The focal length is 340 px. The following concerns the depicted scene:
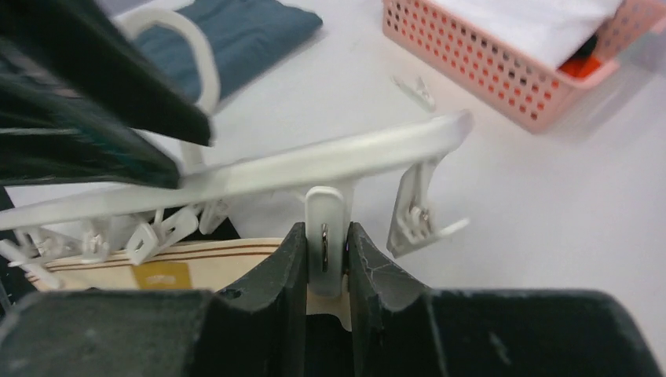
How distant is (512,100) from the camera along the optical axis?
0.399 m

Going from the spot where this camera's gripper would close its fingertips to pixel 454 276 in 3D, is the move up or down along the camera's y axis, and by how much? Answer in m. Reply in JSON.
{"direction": "down", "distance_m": 0.063}

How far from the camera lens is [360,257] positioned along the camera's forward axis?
101mm

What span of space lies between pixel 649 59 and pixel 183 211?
607 mm

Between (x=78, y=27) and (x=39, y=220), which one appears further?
(x=39, y=220)

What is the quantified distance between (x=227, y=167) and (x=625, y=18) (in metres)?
0.541

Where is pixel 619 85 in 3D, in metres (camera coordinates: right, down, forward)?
(0.380, -0.138, 0.444)

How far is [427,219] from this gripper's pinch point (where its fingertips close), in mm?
45

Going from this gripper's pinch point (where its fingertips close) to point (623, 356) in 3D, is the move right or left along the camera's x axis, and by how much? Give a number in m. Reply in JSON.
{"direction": "right", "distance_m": 0.028}

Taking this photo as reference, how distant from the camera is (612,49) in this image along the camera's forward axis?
434 mm

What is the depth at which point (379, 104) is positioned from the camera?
0.431 metres

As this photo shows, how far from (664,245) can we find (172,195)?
0.433m

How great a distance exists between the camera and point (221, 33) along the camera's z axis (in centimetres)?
45.8

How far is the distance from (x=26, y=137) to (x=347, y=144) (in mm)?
109

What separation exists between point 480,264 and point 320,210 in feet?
0.824

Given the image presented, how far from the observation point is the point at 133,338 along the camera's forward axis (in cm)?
3.2

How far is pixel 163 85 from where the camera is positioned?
0.422 ft

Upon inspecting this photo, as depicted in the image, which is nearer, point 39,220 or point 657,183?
point 39,220

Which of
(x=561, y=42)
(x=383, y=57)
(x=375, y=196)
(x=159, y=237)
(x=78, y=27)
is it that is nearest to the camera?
(x=78, y=27)

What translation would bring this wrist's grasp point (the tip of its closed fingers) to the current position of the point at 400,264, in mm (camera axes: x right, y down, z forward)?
(67, 54, 171)

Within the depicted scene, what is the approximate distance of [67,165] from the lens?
0.400ft

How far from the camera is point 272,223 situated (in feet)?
1.135

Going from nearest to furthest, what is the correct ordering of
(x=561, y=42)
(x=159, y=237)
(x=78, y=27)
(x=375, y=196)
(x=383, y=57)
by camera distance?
1. (x=78, y=27)
2. (x=159, y=237)
3. (x=375, y=196)
4. (x=561, y=42)
5. (x=383, y=57)

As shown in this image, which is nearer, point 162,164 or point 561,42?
point 162,164

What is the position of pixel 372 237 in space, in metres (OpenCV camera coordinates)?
(0.041, 0.047, 0.335)

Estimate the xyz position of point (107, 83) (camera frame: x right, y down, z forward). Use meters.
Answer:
(-0.086, -0.041, 0.129)

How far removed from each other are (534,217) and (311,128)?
0.262m
